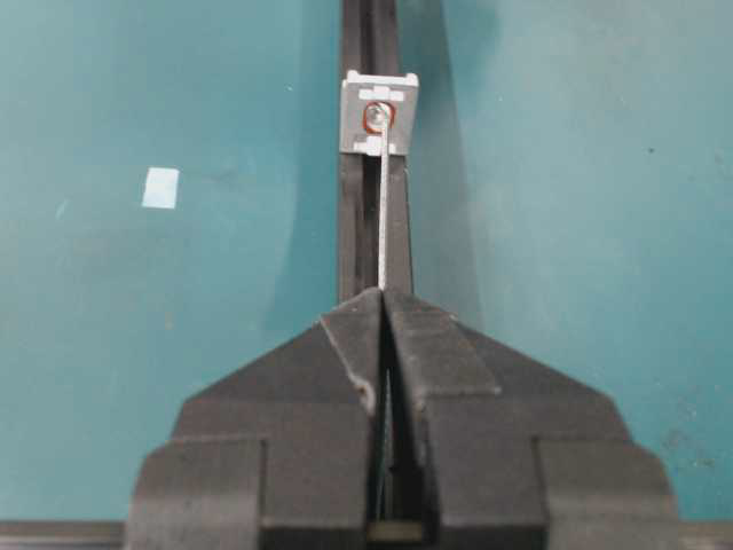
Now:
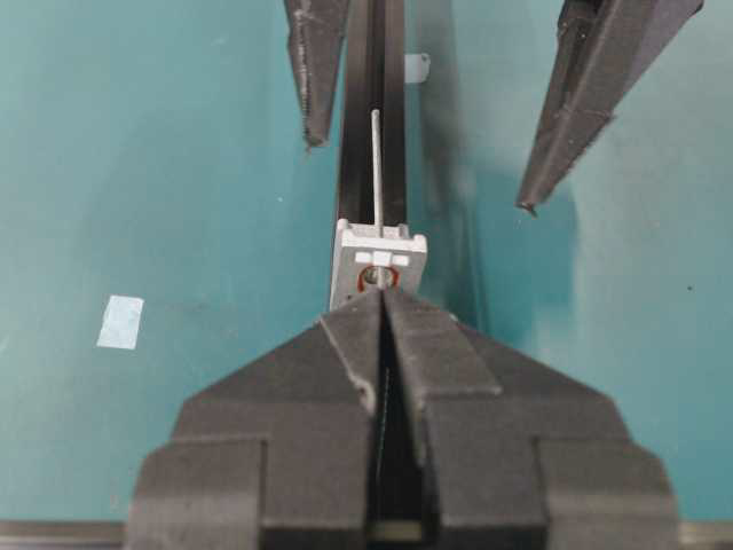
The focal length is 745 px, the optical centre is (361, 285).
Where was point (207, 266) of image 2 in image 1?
[230, 143]
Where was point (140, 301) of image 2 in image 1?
[176, 172]
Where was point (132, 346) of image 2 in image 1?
[172, 206]
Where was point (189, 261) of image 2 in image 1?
[214, 140]
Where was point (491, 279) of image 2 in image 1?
[476, 147]
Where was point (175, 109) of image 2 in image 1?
[192, 19]
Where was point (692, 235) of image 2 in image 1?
[651, 108]
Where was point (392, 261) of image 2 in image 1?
[390, 97]
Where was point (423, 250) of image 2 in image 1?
[415, 84]
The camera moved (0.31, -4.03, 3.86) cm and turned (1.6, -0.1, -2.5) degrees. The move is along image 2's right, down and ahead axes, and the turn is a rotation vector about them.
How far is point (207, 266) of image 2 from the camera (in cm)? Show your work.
Same point in image 1: (230, 143)
Lens distortion: small
With the camera's turn undone = (230, 143) rotated by (-1.6, 0.1, 2.5) degrees = (238, 159)
Disparity in y = 159 - 266 = -107 px
Pixels from centre = 159 - 285 = -126 px
Depth = (focal length × move down - pixels from centre × move ahead) / disparity = (745 × (-4.03) - (-126) × 3.86) / (-107) = (-3002.35 - (-486.36)) / (-107) = -2515.99 / (-107) = 23.5 cm
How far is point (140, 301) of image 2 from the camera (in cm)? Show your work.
Same point in image 1: (176, 172)
Lens distortion: small
With the camera's turn undone = (176, 172) rotated by (-1.6, 0.1, 2.5) degrees = (183, 185)
Disparity in y = 185 - 301 = -116 px
Pixels from centre = 185 - 285 = -100 px
Depth = (focal length × move down - pixels from centre × move ahead) / disparity = (745 × (-4.03) - (-100) × 3.86) / (-116) = (-3002.35 - (-386)) / (-116) = -2616.35 / (-116) = 22.6 cm
